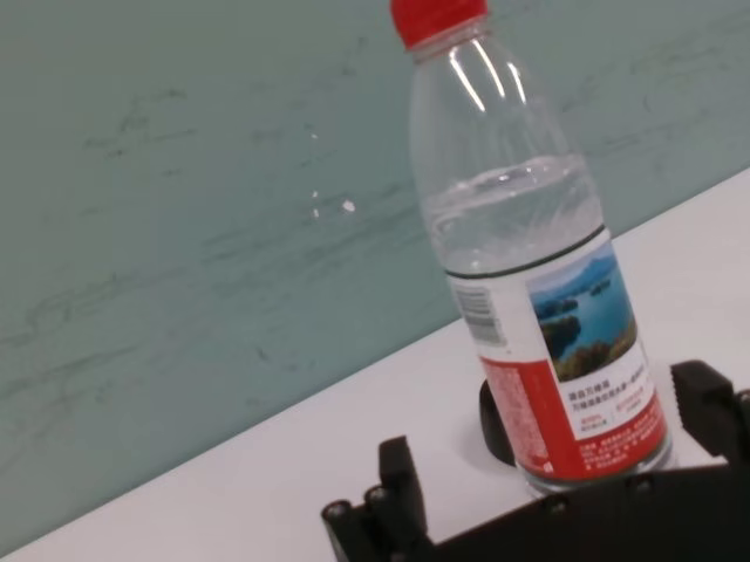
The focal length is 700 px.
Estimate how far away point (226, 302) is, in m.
0.510
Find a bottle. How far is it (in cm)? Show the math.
Position in the image: (509, 199)
Opposite edges: (439, 261), (600, 210)
Size in the image = √((600 - 439)² + (261 - 210)²) = 169 px
True size ≈ 6.0 cm
Depth = focal length · true size / size in the image = 700 · 6.0 / 169 = 24.9 cm
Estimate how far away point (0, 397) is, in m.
0.461
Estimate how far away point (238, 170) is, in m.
0.500
